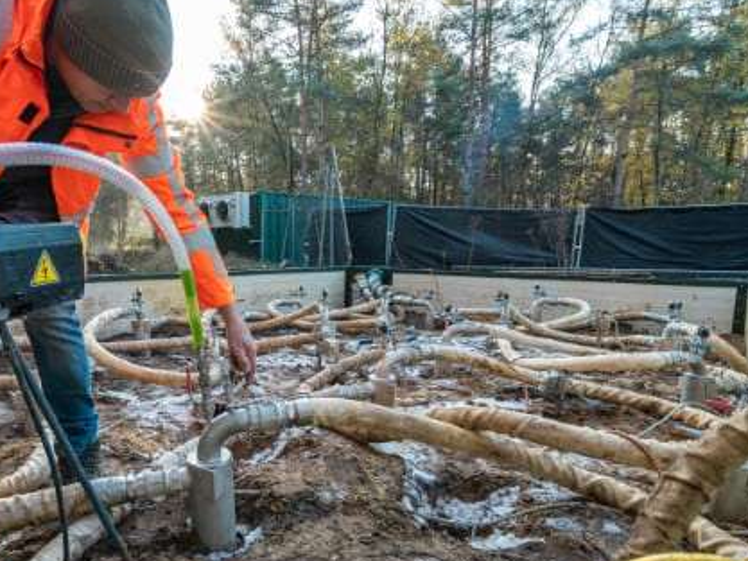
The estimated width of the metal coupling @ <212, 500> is 9.5 cm.
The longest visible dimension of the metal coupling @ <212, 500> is 20.8 cm.
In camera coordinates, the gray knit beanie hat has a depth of 106.1 cm.
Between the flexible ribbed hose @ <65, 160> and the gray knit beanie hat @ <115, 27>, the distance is 30.3 cm.
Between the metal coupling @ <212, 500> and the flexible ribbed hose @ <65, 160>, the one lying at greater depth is the metal coupling.
